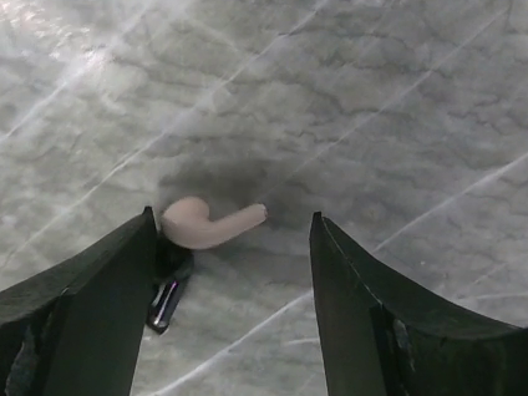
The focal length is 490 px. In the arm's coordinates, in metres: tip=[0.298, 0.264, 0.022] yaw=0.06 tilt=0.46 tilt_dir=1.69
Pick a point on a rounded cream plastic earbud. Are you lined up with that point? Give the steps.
Rounded cream plastic earbud: at (187, 227)
Where the gripper would land: (231, 224)
Gap right in the image ≈ -0.013 m
Gap up in the image ≈ 0.000 m
Image right, in the arm's axes = (cos(yaw), sin(yaw)) = (cos(0.06), sin(0.06)) = (0.998, 0.060)
Image up, in the arm's axes = (-sin(yaw), cos(yaw)) = (-0.060, 0.998)
Move = gap right * image right + gap up * image up = -0.013 * (0.998, 0.060) + 0.000 * (-0.060, 0.998) = (-0.013, -0.001) m
Target = tip + move = (0.298, 0.264) + (-0.013, -0.001) = (0.285, 0.263) m
Length of the move = sqrt((-0.013)^2 + (-0.001)^2) = 0.013 m
Lined up (within 0.02 m)? 0.013 < 0.02, so yes
